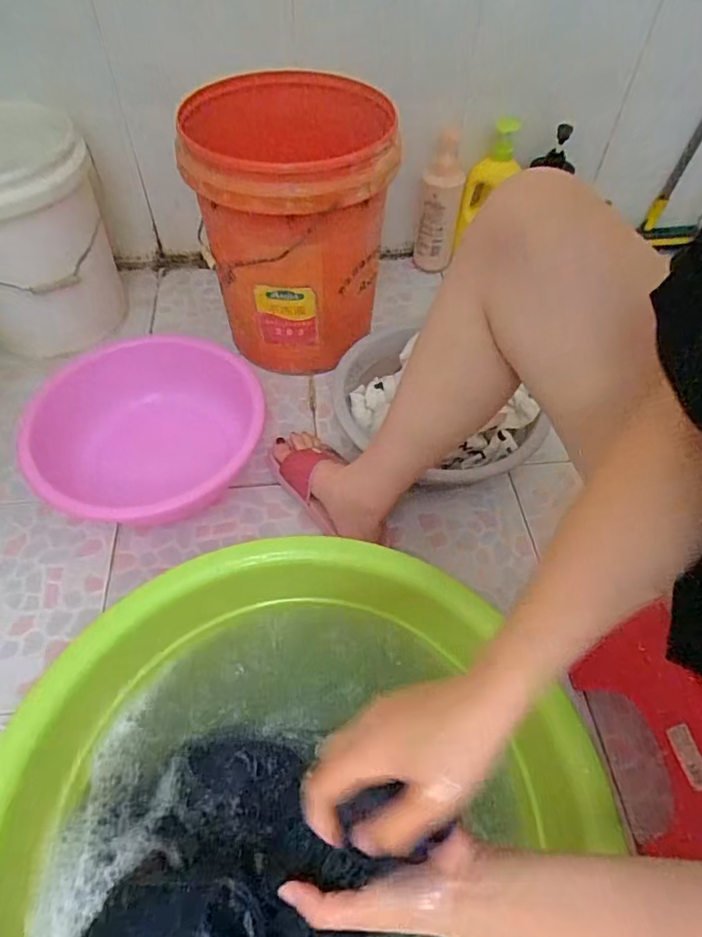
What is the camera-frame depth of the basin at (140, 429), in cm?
81.1
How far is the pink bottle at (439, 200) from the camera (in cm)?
107.3
